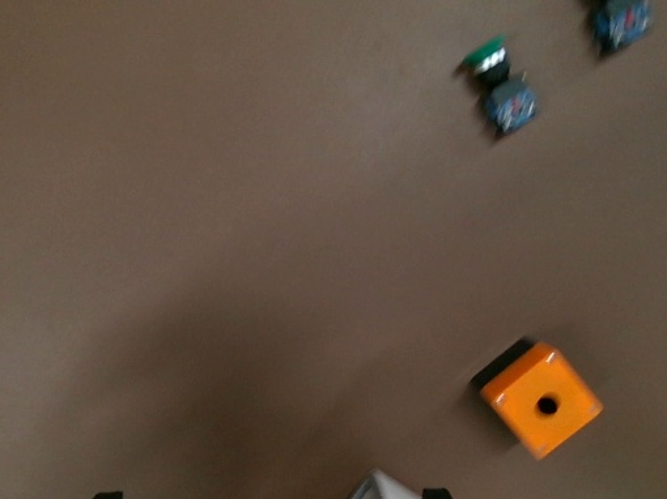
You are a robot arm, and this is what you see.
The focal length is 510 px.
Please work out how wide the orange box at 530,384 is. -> 0.100m.
